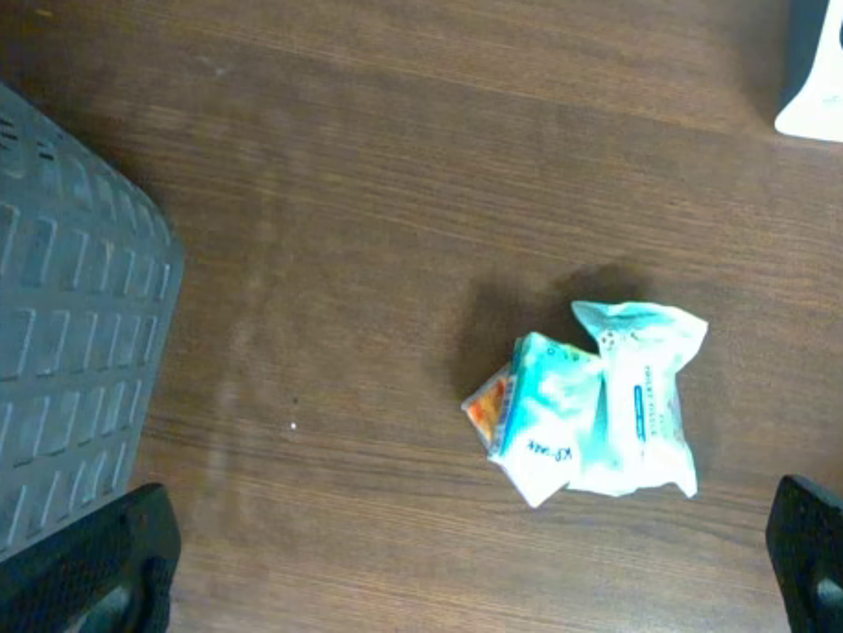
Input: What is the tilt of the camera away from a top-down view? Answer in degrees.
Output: 5°
